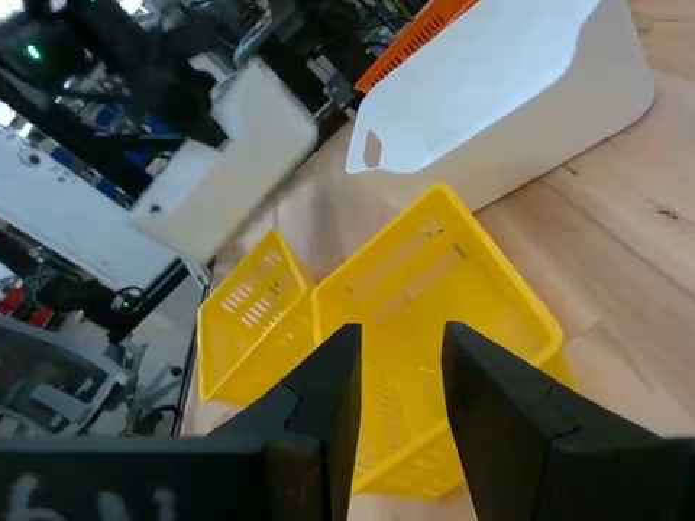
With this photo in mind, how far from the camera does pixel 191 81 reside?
504 millimetres

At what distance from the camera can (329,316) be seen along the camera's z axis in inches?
11.54

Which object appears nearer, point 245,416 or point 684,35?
point 245,416

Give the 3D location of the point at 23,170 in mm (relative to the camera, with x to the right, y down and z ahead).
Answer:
(-1434, -401, 2107)

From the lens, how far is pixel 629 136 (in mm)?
279

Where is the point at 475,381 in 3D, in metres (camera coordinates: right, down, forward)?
(0.022, 0.021, 0.082)

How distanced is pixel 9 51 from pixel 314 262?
0.33 m

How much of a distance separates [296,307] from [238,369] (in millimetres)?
61

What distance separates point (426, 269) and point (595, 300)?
0.10m

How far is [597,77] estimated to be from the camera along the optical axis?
0.850 ft

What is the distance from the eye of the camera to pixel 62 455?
0.115 ft

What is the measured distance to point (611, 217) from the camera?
0.823 ft

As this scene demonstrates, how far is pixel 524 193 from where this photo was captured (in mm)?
312

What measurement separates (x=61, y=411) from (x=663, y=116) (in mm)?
1641

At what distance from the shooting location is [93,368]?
4.820 feet

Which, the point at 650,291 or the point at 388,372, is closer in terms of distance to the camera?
the point at 650,291

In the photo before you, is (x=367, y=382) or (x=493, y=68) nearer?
(x=367, y=382)
